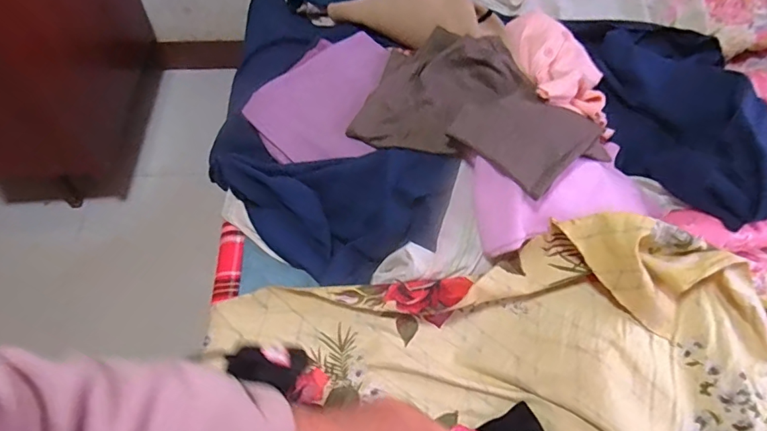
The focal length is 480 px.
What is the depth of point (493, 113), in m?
0.662
